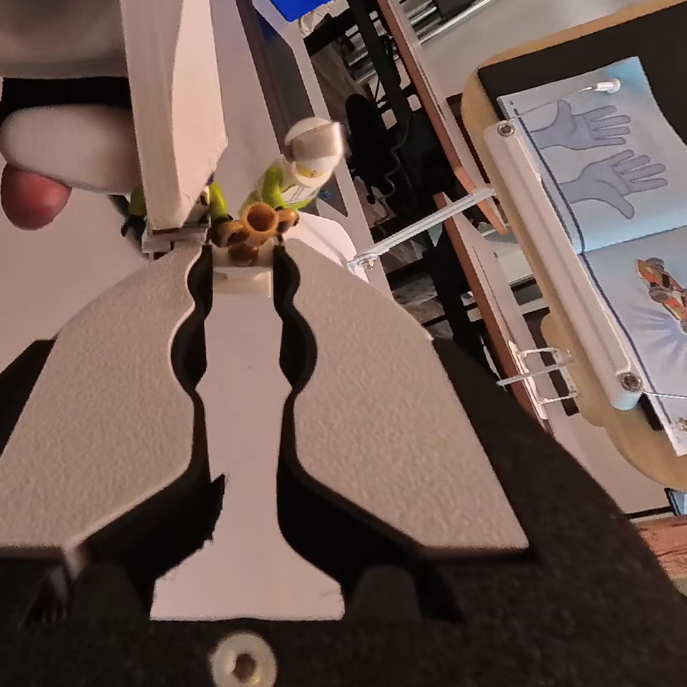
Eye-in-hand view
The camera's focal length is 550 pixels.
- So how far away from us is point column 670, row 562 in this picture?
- around 2.396 meters
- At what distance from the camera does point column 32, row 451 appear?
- around 0.070 meters
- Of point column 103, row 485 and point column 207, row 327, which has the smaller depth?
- point column 103, row 485
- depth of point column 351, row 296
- around 0.108 meters
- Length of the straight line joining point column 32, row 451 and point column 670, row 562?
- around 2.732 meters
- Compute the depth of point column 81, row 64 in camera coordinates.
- around 0.093 meters
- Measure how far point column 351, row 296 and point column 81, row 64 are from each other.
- around 0.069 meters
